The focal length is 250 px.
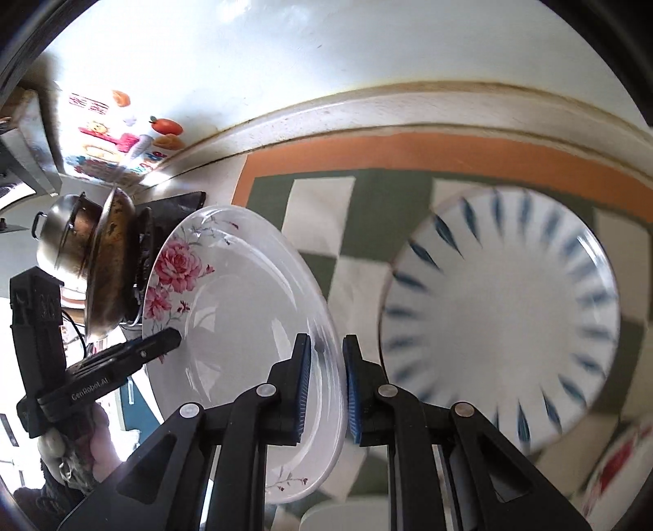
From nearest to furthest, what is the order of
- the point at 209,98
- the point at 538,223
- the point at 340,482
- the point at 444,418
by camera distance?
the point at 444,418 < the point at 538,223 < the point at 340,482 < the point at 209,98

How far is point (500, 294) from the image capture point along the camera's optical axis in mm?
146

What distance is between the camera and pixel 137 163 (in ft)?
1.399

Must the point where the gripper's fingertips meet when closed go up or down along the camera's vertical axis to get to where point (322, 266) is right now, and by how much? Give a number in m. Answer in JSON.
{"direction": "up", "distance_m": 0.046}

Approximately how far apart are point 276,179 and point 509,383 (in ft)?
0.994

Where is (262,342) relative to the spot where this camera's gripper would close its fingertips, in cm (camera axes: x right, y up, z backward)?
(-4.4, -0.7, -3.1)

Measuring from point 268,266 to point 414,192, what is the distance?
0.129 metres

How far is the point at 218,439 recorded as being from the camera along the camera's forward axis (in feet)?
0.201

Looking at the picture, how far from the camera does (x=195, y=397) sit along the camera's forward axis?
18.6 centimetres

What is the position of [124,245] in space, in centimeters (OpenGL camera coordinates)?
(-31.8, 5.0, -30.1)

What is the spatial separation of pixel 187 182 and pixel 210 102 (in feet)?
0.799

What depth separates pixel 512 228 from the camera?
0.144m

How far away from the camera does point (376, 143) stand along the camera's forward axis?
21.1cm

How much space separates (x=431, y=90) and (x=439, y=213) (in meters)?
0.106

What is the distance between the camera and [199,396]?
186 millimetres

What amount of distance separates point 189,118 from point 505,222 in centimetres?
38.2

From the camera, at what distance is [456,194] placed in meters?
0.169

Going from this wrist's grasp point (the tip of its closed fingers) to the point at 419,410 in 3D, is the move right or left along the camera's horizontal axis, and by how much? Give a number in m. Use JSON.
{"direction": "right", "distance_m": 0.027}

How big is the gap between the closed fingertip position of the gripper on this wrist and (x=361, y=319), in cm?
7.7

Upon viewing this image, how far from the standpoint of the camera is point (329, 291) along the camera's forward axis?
22.1cm

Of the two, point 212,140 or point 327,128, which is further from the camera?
point 212,140

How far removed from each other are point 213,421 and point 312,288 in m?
0.071

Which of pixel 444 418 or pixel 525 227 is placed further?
pixel 525 227

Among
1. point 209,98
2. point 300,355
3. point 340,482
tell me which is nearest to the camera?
point 300,355

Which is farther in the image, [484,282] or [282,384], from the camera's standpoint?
[484,282]

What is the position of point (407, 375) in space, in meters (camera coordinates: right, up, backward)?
(0.062, -0.075, -0.175)

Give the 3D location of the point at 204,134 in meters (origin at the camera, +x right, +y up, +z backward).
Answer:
(-0.185, 0.217, -0.304)
